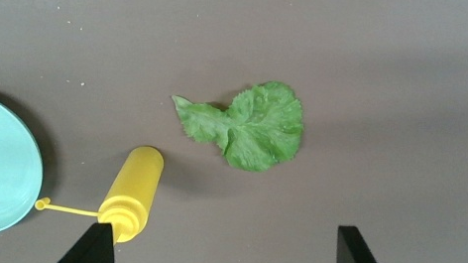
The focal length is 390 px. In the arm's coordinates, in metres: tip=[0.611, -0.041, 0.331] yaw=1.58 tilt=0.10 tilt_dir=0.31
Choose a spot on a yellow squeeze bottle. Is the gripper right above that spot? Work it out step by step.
Yellow squeeze bottle: at (125, 207)
Where the gripper would land: (234, 86)
Gap right in the picture ≈ -0.108 m
Gap up in the picture ≈ -0.091 m
Picture right, in the arm's axes = (cos(yaw), sin(yaw)) = (cos(1.58), sin(1.58)) = (-0.009, 1.000)
Picture up, in the arm's axes = (-sin(yaw), cos(yaw)) = (-1.000, -0.009)
Move = gap right × picture right + gap up × picture up = -0.108 × (-0.009, 1.000) + (-0.091) × (-1.000, -0.009) = (0.092, -0.107) m
New position = tip + move = (0.611, -0.041) + (0.092, -0.107) = (0.703, -0.148) m
Distance to move = √(0.092² + (-0.107)²) = 0.141 m
Lined up (within 0.02 m)? 0.141 ≥ 0.02, so no
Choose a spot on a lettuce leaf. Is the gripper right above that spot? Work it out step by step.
Lettuce leaf: at (257, 133)
Where the gripper would land: (234, 86)
Gap right in the picture ≈ 0.026 m
Gap up in the picture ≈ -0.058 m
Picture right, in the arm's axes = (cos(yaw), sin(yaw)) = (cos(1.58), sin(1.58)) = (-0.009, 1.000)
Picture up, in the arm's axes = (-sin(yaw), cos(yaw)) = (-1.000, -0.009)
Move = gap right × picture right + gap up × picture up = 0.026 × (-0.009, 1.000) + (-0.058) × (-1.000, -0.009) = (0.058, 0.027) m
New position = tip + move = (0.611, -0.041) + (0.058, 0.027) = (0.669, -0.014) m
Distance to move = √(0.058² + 0.027²) = 0.064 m
Lined up (within 0.02 m)? 0.064 ≥ 0.02, so no
